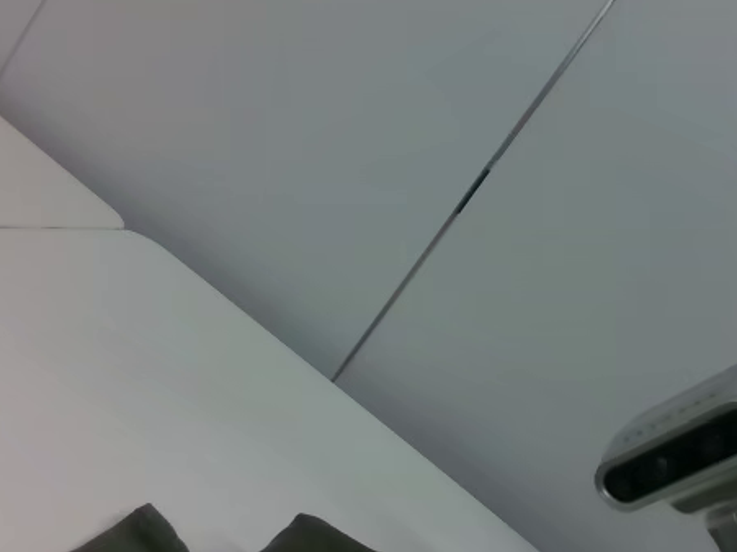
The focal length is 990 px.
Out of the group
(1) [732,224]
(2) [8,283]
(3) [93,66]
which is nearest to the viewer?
(2) [8,283]

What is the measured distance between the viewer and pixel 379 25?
0.804m

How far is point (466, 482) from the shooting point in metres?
0.808

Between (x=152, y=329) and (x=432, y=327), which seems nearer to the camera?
(x=152, y=329)

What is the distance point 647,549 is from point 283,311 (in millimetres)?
351

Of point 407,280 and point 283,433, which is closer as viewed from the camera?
point 283,433

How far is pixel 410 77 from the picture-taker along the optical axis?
0.801 metres

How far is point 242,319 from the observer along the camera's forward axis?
782 millimetres

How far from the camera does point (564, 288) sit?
0.782m

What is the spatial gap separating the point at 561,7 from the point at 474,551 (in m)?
0.412

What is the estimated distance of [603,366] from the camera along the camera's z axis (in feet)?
2.551

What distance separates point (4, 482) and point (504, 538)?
404mm

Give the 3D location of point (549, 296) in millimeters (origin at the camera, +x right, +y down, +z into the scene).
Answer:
(144, 16, 786)

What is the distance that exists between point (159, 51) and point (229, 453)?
420 millimetres

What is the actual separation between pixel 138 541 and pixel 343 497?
7.97 inches

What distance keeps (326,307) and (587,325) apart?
0.707 ft

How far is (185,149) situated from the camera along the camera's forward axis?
854 mm

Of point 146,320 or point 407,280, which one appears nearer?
point 146,320

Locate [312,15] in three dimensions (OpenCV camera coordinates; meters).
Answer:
(-0.045, -0.212, 0.817)

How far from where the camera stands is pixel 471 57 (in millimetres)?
788

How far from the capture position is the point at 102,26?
33.97 inches

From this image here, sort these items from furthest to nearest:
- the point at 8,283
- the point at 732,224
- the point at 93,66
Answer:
the point at 93,66, the point at 732,224, the point at 8,283

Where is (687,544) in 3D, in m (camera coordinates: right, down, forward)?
(0.247, 0.209, 0.765)
